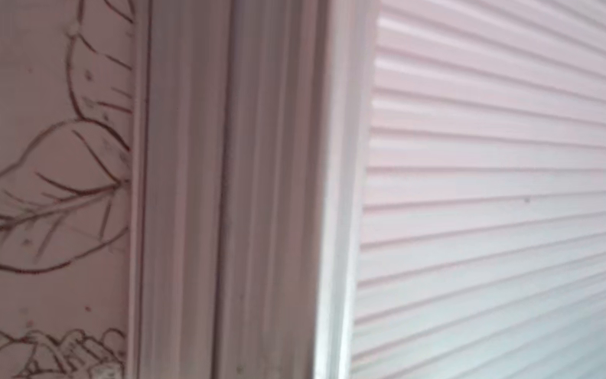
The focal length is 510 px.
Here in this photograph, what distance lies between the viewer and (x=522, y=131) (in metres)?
0.091

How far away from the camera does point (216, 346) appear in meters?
0.078

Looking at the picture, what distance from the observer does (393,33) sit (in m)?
0.066

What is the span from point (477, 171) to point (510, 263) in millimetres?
22

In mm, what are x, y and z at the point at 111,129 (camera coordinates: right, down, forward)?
(-40, -12, 109)

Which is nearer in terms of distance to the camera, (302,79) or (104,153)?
(302,79)

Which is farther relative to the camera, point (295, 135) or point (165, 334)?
point (165, 334)

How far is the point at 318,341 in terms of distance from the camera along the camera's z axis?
0.211 ft

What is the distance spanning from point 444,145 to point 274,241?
29 mm

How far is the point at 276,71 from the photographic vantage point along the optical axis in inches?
2.60

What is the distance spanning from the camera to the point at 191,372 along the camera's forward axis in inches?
3.29

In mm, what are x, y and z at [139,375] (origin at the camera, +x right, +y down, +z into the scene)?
(-33, 35, 103)

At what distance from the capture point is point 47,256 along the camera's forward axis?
4.09 inches

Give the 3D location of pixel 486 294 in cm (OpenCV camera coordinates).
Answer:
(3.2, 1.7, 9.0)

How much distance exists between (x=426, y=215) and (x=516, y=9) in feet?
0.118

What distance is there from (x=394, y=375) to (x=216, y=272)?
0.030 metres

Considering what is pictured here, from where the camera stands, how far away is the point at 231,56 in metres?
0.073

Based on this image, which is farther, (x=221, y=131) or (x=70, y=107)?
(x=70, y=107)

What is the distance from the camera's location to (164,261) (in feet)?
0.293

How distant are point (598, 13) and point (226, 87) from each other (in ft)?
0.266

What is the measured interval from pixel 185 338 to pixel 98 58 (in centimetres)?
5.7
